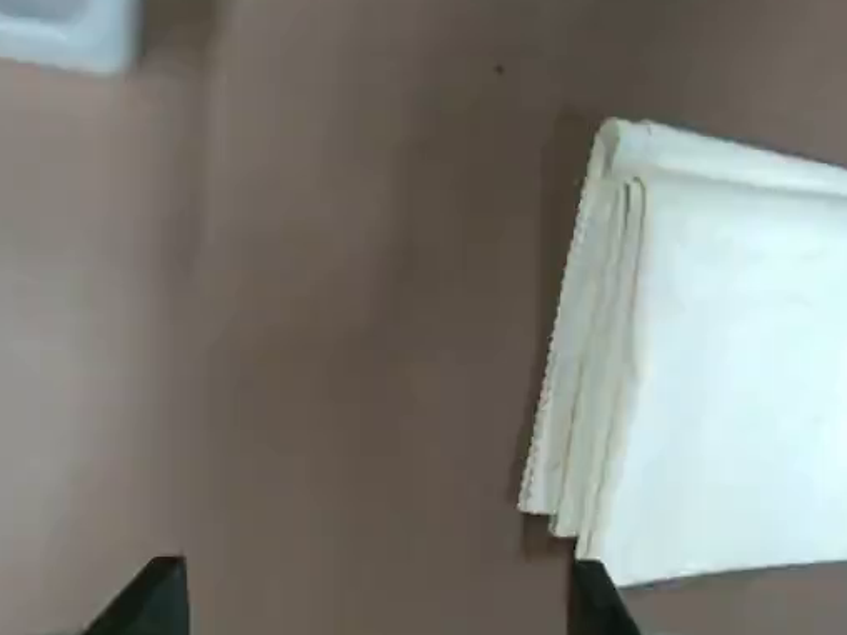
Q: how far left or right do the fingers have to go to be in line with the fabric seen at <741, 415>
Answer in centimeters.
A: It's 20.1 centimeters to the right.
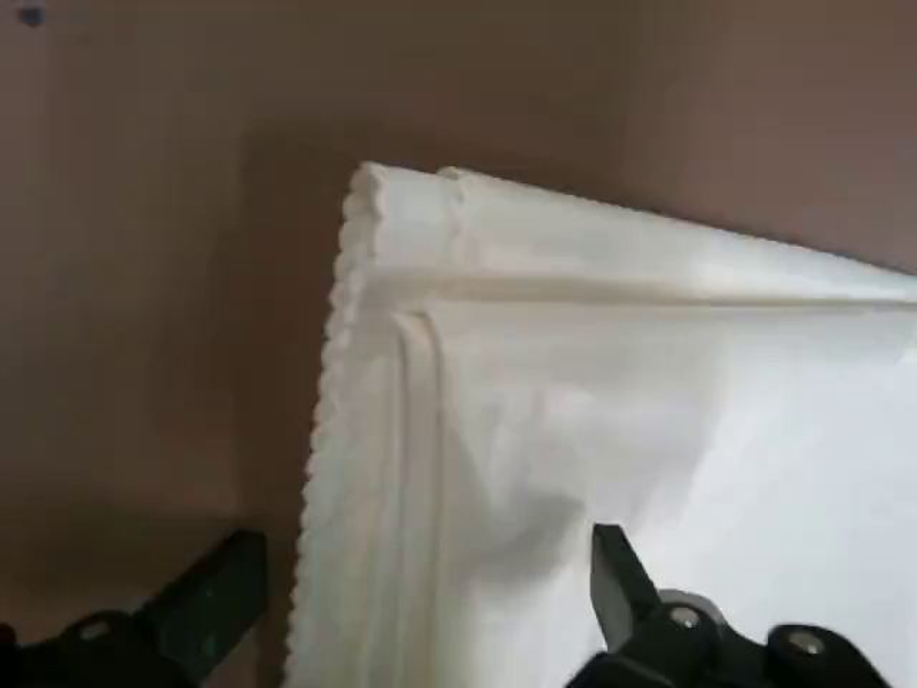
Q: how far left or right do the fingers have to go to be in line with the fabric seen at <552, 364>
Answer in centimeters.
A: It's 3.3 centimeters to the right.
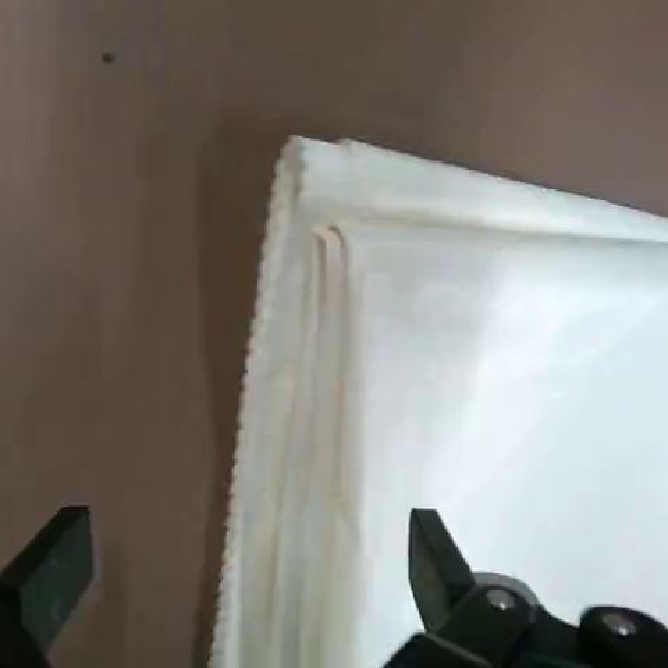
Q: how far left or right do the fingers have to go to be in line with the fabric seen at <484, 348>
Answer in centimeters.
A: It's 9.1 centimeters to the right.
